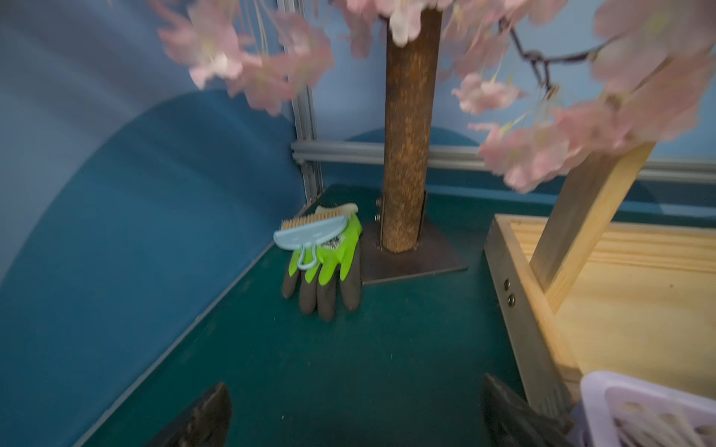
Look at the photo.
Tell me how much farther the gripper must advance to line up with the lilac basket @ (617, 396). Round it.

2 cm more.

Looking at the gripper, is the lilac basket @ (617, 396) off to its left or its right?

right

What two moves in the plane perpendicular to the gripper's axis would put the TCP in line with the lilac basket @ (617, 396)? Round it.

It's 13 cm to the right and 3 cm down in the gripper's frame.

